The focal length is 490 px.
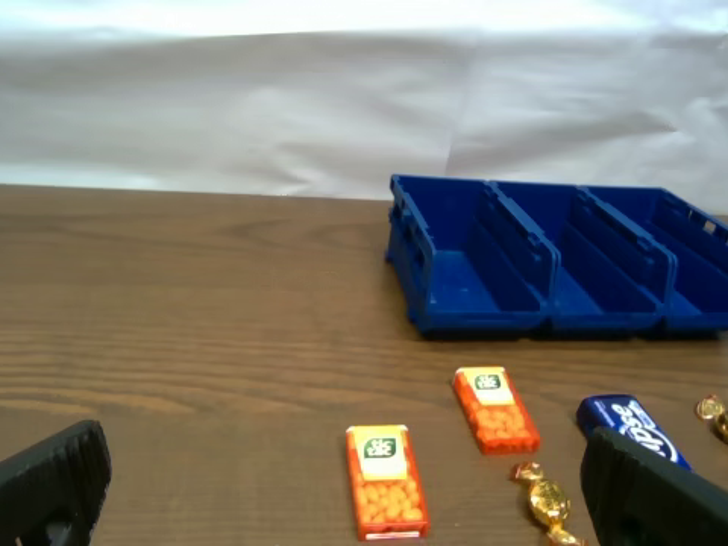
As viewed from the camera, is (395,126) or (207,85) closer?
(207,85)

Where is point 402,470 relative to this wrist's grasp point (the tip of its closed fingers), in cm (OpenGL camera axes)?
(2.7, -7.5, -18.1)

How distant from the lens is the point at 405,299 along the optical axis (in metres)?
0.446

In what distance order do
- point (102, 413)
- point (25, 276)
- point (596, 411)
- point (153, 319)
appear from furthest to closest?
1. point (25, 276)
2. point (153, 319)
3. point (596, 411)
4. point (102, 413)

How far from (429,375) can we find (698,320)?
23.3 centimetres

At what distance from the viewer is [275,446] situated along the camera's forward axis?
0.294 m

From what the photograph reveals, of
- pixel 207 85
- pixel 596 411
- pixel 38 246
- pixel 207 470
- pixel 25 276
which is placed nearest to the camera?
pixel 207 470

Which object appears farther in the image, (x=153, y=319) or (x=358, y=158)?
(x=358, y=158)

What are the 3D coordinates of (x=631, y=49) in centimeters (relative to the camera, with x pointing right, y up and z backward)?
(29.7, 24.9, -56.1)

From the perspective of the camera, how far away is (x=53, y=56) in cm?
49.4

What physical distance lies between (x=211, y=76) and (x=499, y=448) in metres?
0.459

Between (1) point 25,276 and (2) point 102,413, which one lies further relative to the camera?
(1) point 25,276

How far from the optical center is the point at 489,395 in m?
0.336

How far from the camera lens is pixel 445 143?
0.593 m

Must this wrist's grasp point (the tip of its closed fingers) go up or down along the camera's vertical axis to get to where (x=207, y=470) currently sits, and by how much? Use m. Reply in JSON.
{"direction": "down", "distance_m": 0.077}

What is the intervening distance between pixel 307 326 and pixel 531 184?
0.903ft

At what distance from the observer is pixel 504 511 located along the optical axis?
0.277m

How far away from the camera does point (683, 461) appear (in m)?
0.295

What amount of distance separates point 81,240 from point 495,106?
1.546ft

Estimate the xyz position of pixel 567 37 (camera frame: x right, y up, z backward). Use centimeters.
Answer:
(22.1, 25.6, -54.4)

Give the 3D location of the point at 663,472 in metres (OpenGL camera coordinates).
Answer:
(0.045, -0.030, -0.076)

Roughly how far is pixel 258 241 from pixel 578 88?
40.5 cm

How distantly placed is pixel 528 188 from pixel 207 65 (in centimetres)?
36.1

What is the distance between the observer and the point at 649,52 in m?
0.567

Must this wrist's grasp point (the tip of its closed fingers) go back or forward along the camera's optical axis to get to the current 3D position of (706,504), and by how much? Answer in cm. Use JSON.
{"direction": "back", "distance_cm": 2.9}

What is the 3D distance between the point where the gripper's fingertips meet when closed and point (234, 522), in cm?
19.1

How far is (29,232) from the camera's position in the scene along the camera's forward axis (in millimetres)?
468
